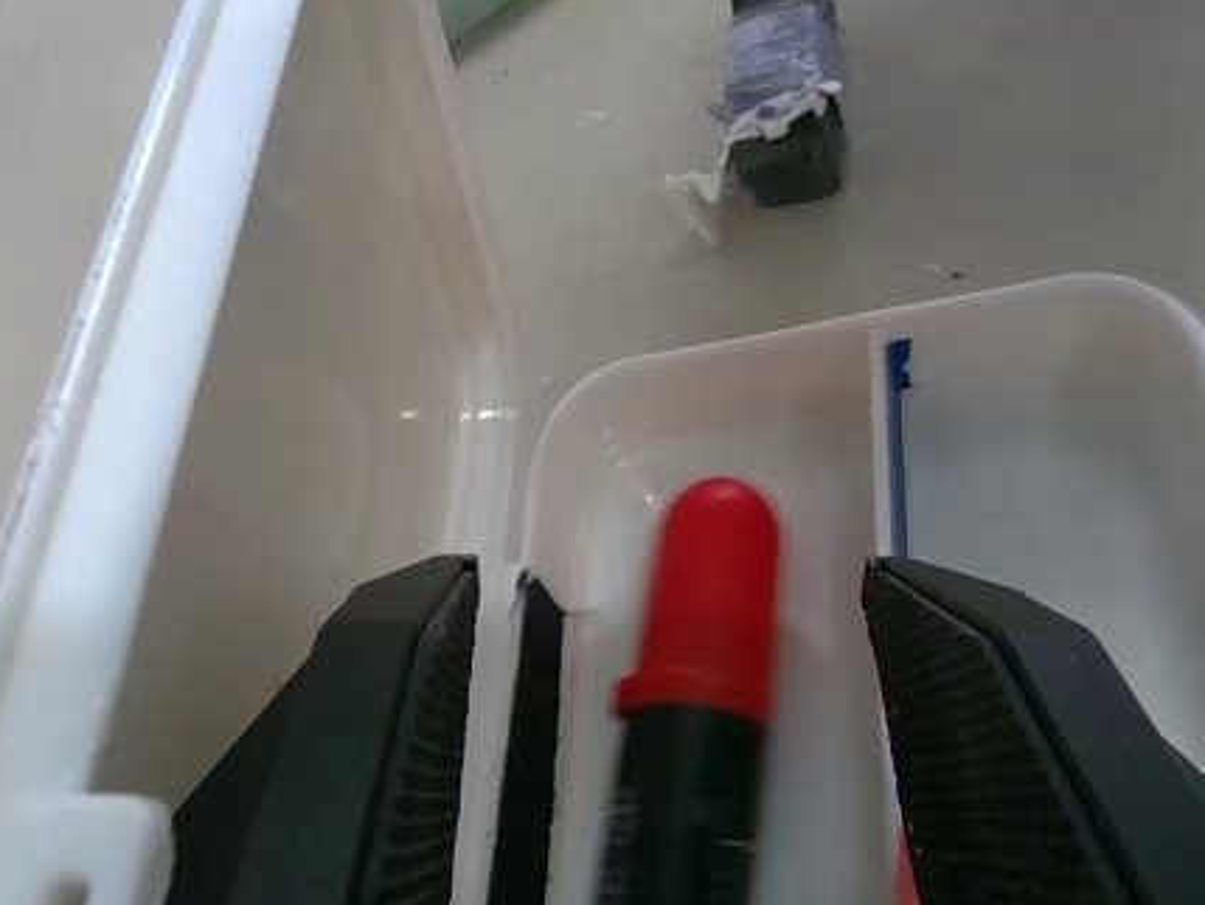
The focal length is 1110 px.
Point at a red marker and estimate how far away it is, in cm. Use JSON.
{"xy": [669, 796], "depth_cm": 14.3}
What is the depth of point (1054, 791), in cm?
6.4
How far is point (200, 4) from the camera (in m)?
0.088
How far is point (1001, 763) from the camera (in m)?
0.071
